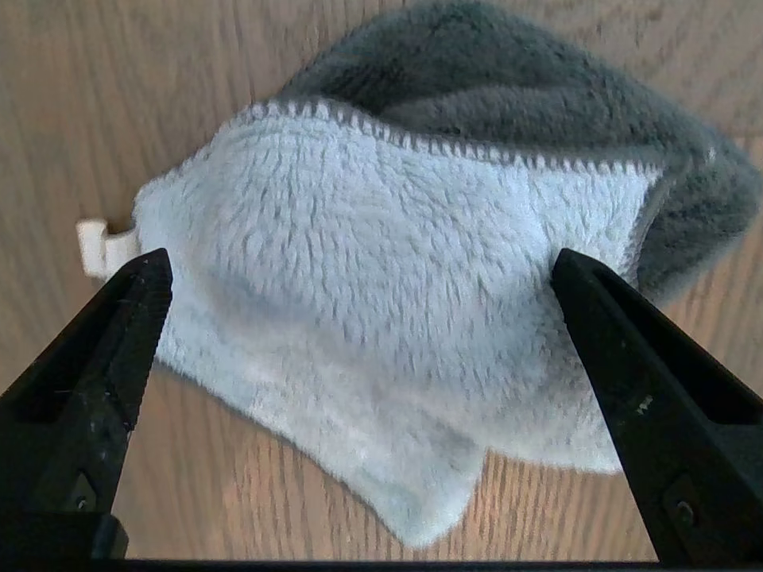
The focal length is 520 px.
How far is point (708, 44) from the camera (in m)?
0.127
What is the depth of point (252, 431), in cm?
19.4
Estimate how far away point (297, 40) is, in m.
0.136
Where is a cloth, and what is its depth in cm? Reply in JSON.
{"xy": [369, 318], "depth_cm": 11.1}
